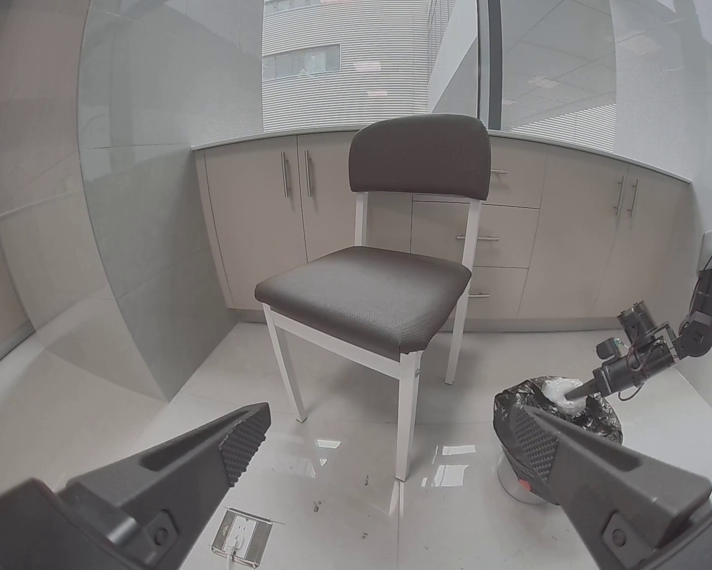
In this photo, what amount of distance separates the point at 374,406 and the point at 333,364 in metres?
0.243

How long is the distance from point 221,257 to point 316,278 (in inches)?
26.47

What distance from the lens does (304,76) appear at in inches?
43.94

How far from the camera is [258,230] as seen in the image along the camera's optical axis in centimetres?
92.8

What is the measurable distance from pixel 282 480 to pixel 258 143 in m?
0.996

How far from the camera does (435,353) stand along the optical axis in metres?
0.956

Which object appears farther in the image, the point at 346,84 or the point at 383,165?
the point at 346,84

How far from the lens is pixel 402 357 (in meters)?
0.373

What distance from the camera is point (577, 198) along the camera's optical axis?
0.683 metres

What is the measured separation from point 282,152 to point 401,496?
3.370 feet

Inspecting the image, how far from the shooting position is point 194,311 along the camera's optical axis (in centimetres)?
90.8

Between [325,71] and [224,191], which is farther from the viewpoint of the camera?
[325,71]

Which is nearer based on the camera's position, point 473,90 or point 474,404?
point 474,404

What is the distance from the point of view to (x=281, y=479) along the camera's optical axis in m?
0.552

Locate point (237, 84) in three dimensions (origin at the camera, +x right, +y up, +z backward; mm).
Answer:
(-573, 915, -968)

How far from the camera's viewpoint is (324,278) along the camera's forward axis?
0.524 metres

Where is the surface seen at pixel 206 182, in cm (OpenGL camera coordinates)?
(-57.0, 38.0, -87.4)

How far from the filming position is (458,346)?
28.73 inches

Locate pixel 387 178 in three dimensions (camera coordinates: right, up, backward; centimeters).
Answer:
(7.9, 28.2, -65.5)

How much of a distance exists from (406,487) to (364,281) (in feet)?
1.647

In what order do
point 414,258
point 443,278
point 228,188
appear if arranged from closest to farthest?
point 443,278
point 414,258
point 228,188

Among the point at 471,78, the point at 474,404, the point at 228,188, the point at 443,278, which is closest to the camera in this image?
the point at 443,278

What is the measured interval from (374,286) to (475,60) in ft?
4.298
